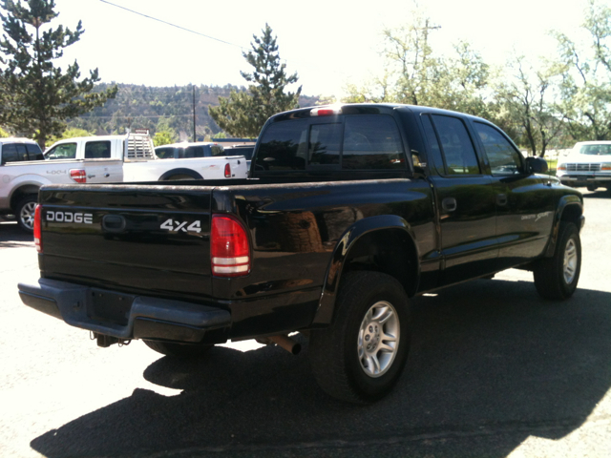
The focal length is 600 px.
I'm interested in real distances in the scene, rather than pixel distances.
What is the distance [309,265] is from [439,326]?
2.56 meters

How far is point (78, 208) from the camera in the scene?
3.57m

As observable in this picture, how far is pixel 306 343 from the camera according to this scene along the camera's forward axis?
16.5 feet

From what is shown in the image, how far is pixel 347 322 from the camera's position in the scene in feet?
11.5

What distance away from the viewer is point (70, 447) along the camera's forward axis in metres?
3.20

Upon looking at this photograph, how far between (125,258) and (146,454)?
3.44ft

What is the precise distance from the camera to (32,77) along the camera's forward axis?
106 ft

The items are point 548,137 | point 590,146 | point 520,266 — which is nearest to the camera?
point 520,266

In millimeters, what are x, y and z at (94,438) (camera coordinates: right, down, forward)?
(-1157, 1151, 3291)

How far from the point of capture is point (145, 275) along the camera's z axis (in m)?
3.28

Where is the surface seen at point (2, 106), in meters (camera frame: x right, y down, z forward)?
(-16.59, -6.71, 32.78)

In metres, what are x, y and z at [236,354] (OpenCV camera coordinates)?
(-0.54, 0.99, 4.71)

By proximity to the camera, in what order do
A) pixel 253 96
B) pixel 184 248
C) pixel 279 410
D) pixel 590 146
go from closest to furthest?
pixel 184 248 < pixel 279 410 < pixel 590 146 < pixel 253 96

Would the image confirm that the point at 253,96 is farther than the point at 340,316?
Yes

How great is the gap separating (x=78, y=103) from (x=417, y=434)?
35.3m

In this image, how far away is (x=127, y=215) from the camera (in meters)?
3.31

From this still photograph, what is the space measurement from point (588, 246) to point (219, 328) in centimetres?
868

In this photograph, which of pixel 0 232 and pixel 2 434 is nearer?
pixel 2 434

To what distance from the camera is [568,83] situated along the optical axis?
37188 mm

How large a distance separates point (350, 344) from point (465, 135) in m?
2.41

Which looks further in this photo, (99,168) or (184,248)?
(99,168)

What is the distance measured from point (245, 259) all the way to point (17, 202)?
10.9m

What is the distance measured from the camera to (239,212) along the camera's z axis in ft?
9.80
